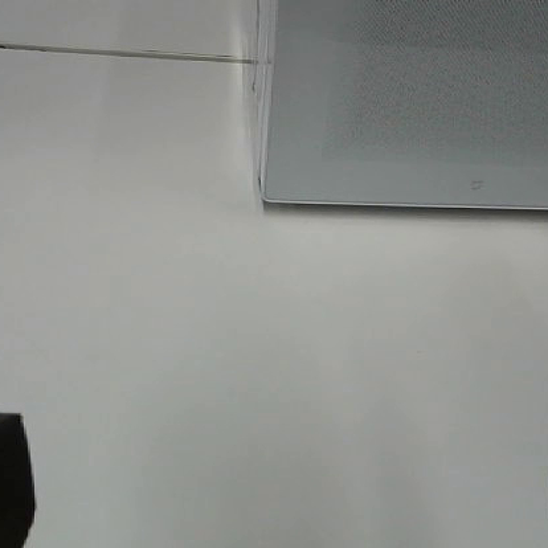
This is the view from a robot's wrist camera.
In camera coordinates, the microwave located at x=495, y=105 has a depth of 0.458 meters.
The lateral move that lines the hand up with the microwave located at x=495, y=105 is 0.143 meters to the right.
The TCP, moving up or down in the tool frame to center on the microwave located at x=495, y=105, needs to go 0.030 meters up.
